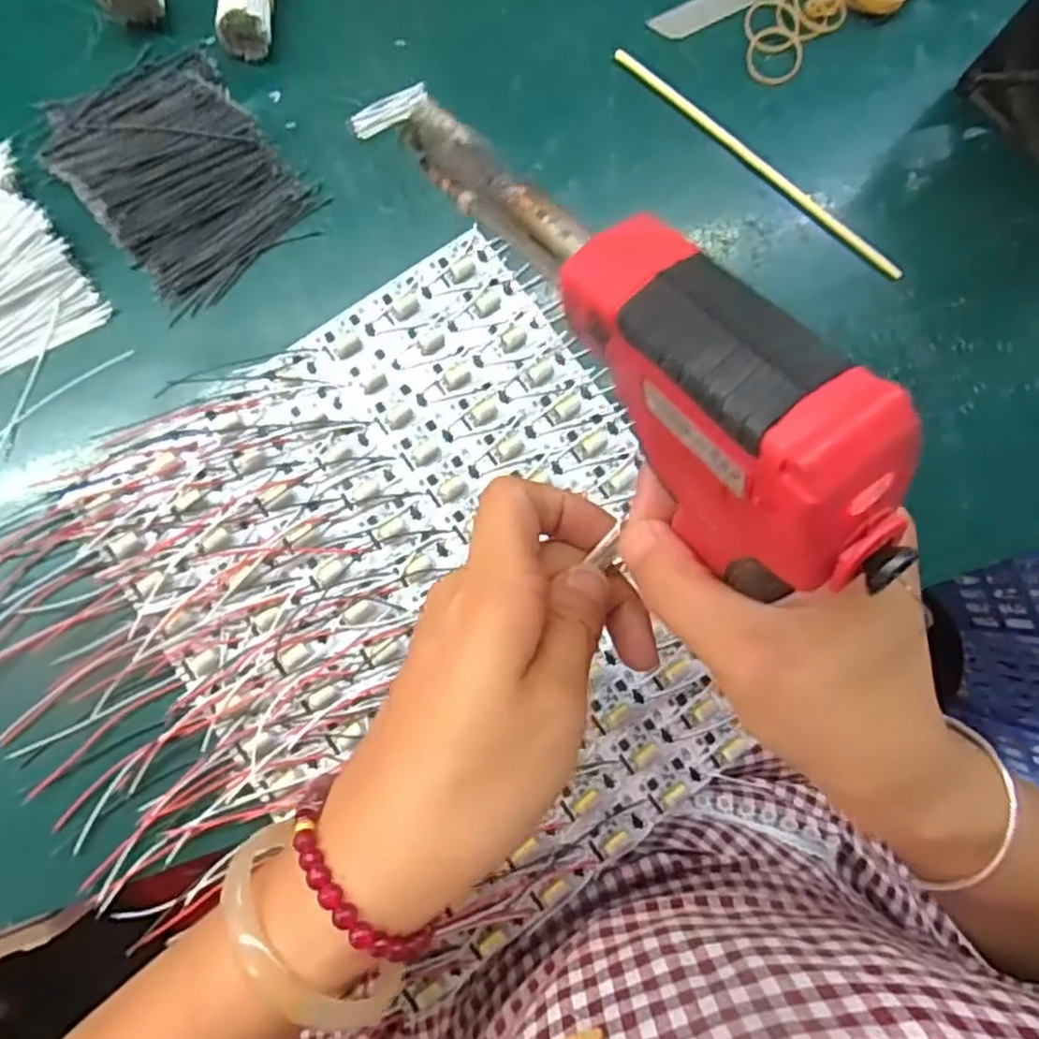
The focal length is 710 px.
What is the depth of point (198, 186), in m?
0.356
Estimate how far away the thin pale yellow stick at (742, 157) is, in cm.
38.3
